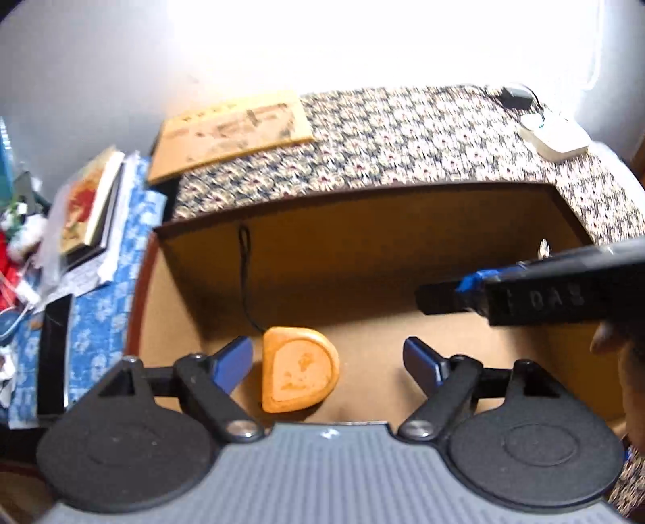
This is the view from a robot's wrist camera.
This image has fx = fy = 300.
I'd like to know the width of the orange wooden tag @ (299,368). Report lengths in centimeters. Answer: 5.7 centimeters
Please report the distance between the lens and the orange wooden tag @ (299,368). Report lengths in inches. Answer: 8.1 inches
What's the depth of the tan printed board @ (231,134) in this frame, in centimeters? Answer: 40.2 centimeters
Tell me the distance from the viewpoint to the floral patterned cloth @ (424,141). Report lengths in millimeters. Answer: 395 millimeters
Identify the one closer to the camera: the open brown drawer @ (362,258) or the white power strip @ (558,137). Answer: The open brown drawer
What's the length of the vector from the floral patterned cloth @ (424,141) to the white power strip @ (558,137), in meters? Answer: 0.254 meters
